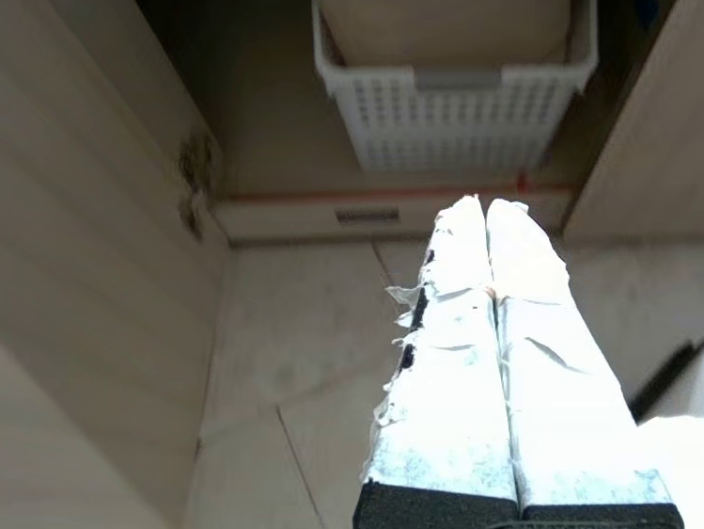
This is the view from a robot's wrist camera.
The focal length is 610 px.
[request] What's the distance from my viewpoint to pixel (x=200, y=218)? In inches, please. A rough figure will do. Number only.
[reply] 26
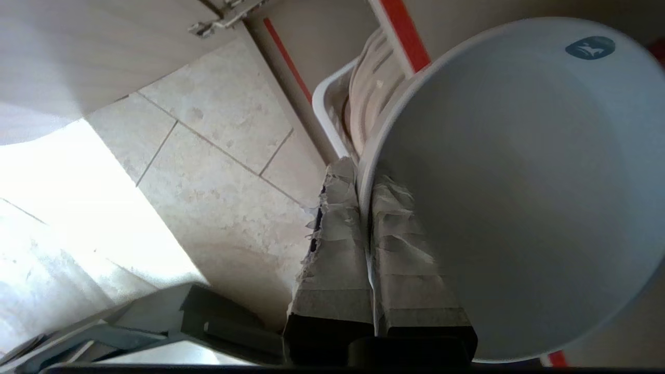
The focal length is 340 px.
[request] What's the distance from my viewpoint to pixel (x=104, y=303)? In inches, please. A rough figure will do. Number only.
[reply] 29
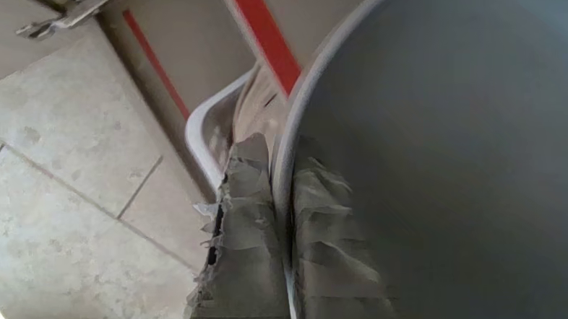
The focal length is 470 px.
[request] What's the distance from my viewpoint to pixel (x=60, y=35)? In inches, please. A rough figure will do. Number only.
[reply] 20
